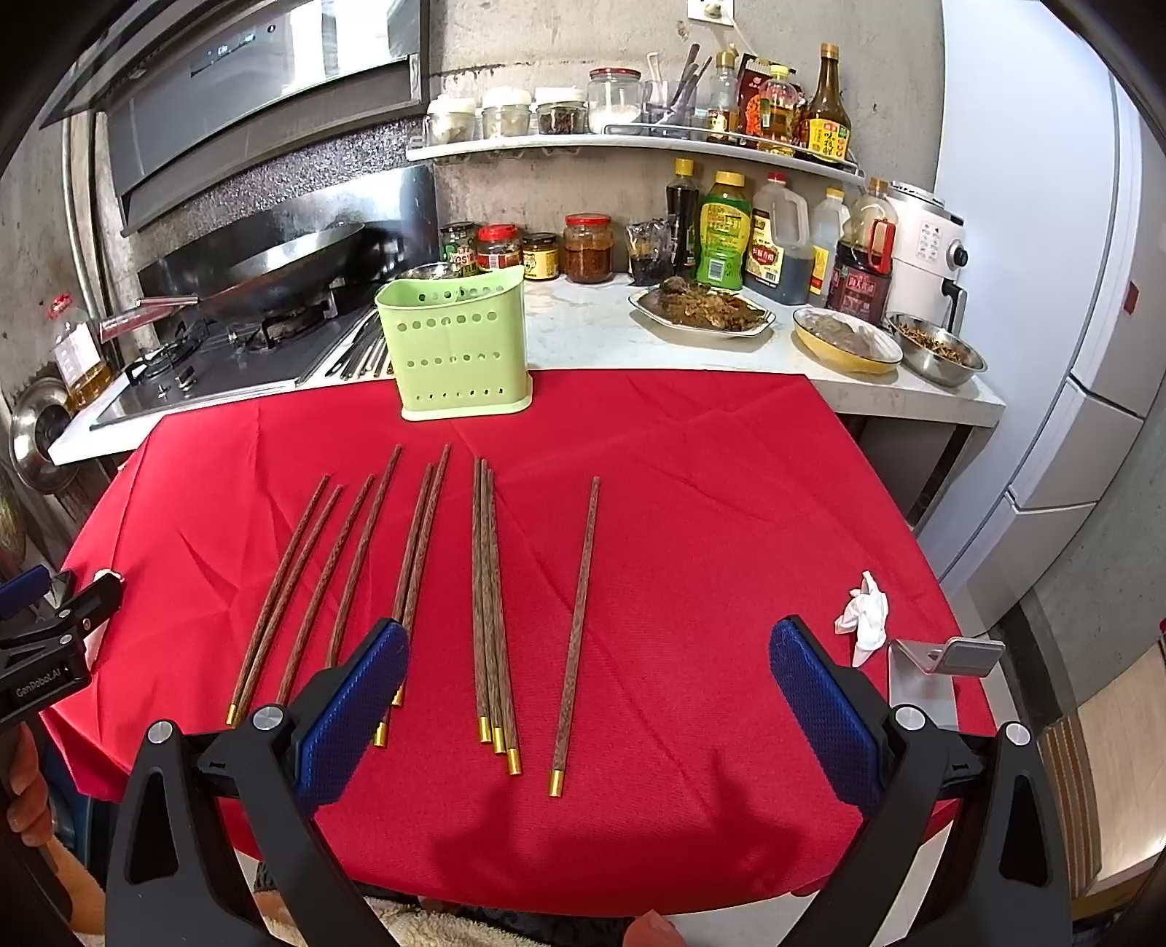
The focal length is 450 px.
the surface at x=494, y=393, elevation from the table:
2.2cm
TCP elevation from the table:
14.2cm
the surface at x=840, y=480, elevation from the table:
0.0cm
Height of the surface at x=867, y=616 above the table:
2.7cm
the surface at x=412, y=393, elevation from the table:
3.1cm
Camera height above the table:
25.9cm
